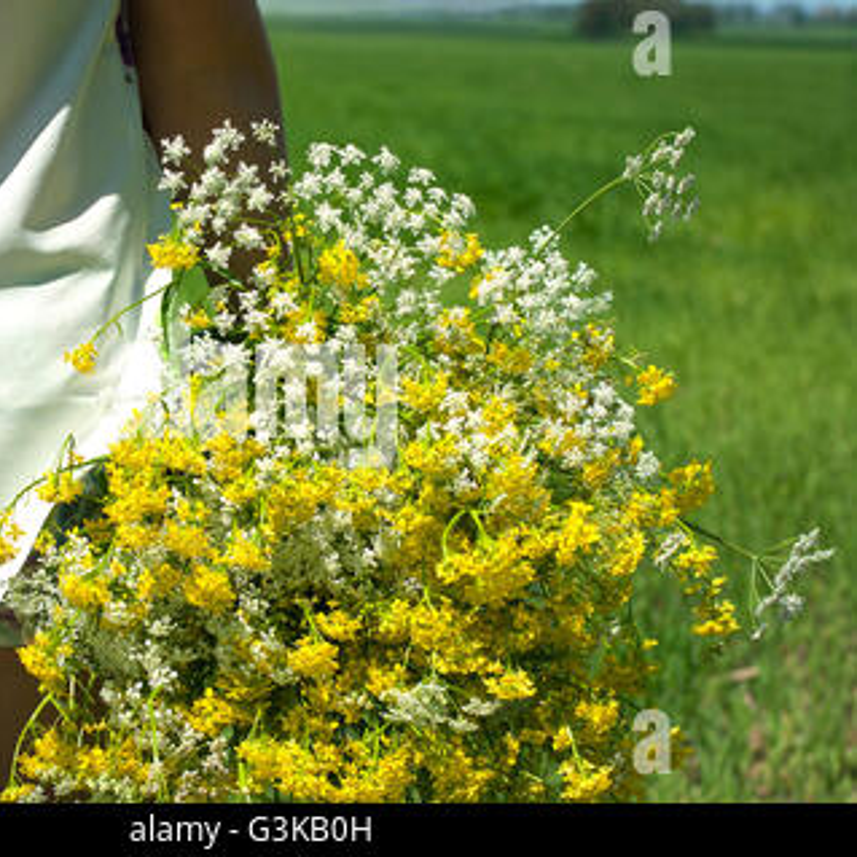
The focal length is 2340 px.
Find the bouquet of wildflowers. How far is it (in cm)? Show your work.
Location: (369, 511)
Endpoints: (14, 793), (691, 205)
Size in the image = √((691 − 14)² + (793 − 205)²) = 897 px
True size ≈ 45.8 cm
Depth = focal length × true size ÷ size in the image = 2340 × 45.8 ÷ 897 = 119.5 cm
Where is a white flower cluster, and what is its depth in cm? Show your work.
Location: (662, 181)
Endpoints: (654, 240), (664, 135)
Size in the image = √((664 − 654)² + (240 − 135)²) = 105 px
True size ≈ 5.5 cm
Depth = focal length × true size ÷ size in the image = 2340 × 5.5 ÷ 105 = 122.6 cm
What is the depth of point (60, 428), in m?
1.25
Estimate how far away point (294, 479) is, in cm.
116.6
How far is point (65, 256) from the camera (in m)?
1.25
